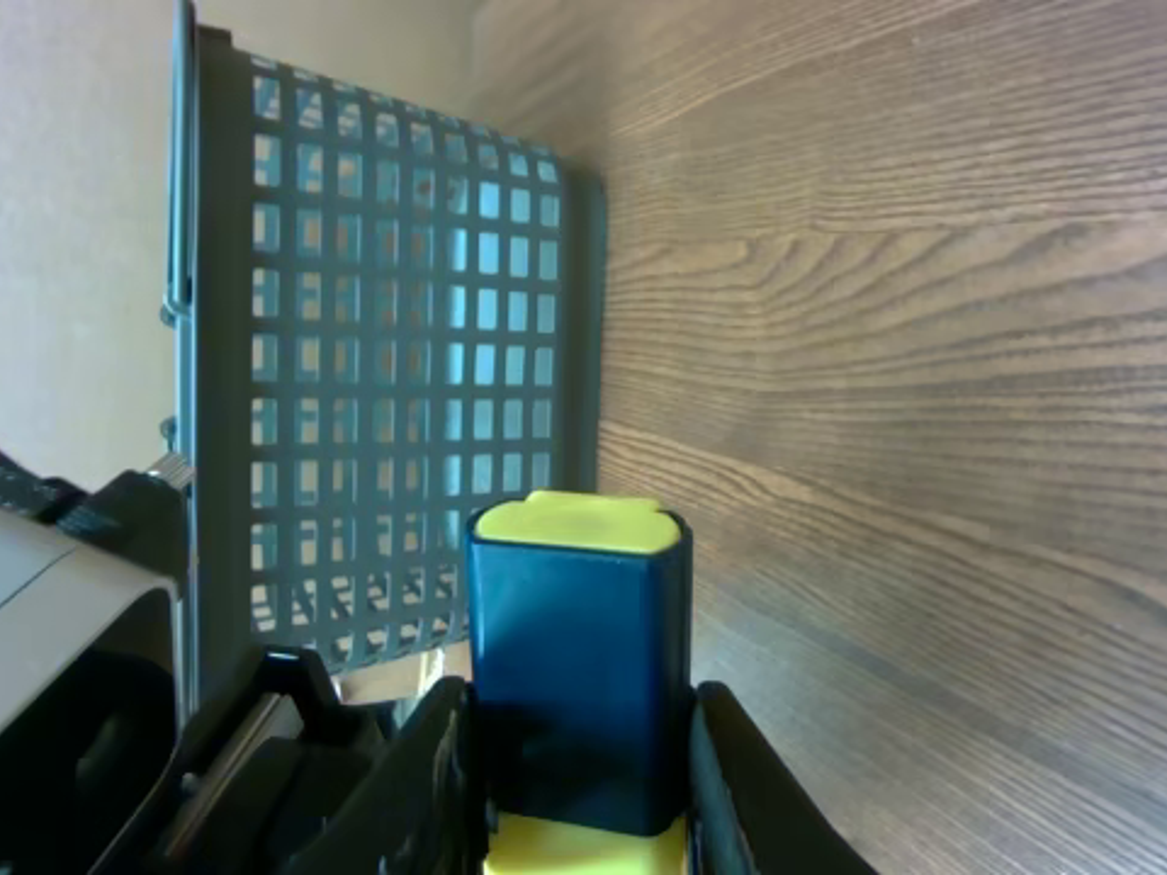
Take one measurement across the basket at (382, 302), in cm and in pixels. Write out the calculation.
Physical size ≈ 34.6 cm
Edges: (370, 661), (391, 100)
Size in pixels = √((391 − 370)² + (661 − 100)²) = 561 px
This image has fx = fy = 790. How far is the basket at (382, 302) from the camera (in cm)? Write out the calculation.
Depth = focal length × physical size / size in pixels = 790 × 34.6 / 561 = 48.7 cm
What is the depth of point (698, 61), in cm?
47.6
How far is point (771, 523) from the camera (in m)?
0.424
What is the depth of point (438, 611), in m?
0.514
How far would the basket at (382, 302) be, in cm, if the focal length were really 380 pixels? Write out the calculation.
Depth = focal length × physical size / size in pixels = 380 × 34.6 / 561 = 23.4 cm
